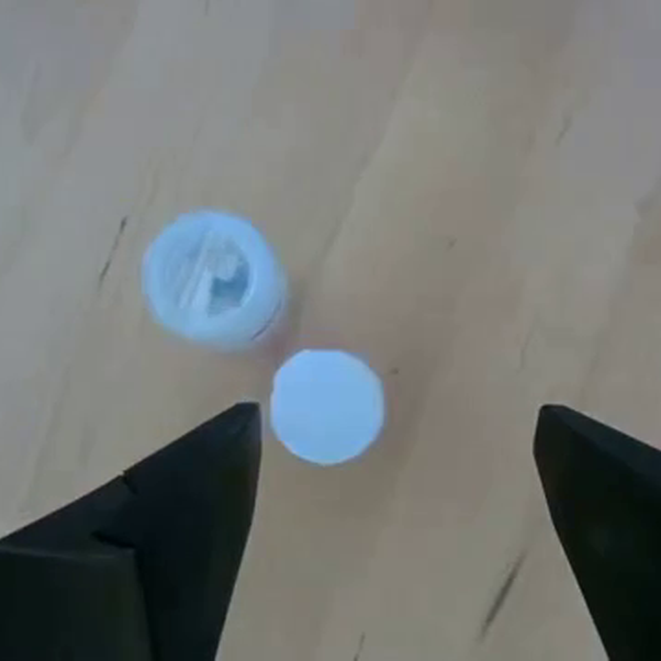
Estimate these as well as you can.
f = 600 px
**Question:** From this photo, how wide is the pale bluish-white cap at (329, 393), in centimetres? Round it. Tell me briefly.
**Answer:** Width-wise, the pale bluish-white cap at (329, 393) comes in at 3 cm.

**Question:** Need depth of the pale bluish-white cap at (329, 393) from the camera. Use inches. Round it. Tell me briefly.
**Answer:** Looking through the camera, the pale bluish-white cap at (329, 393) is about 5 in away.

